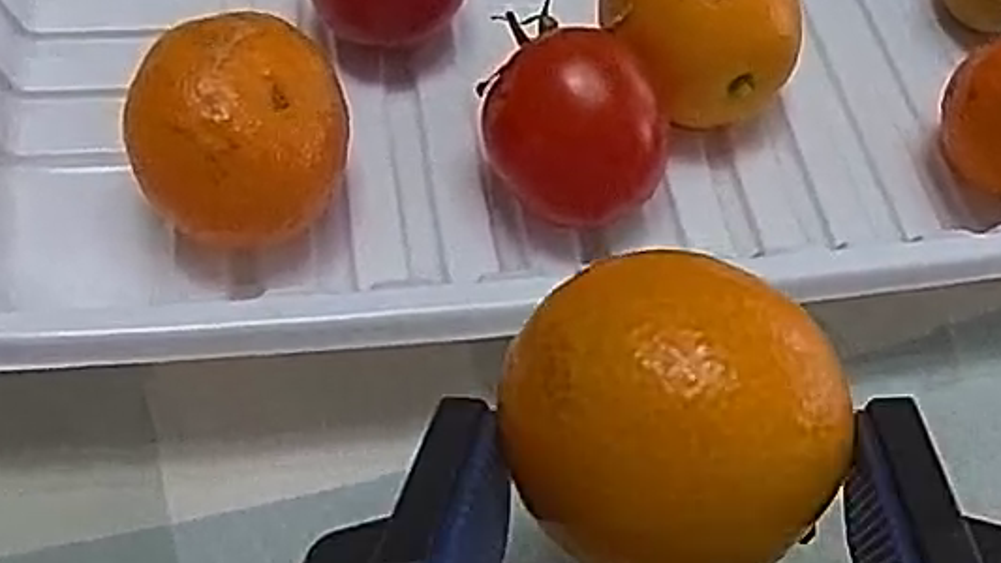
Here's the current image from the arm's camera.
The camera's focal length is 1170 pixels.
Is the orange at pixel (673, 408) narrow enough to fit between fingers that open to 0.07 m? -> yes
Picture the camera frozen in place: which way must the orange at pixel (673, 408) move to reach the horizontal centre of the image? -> left
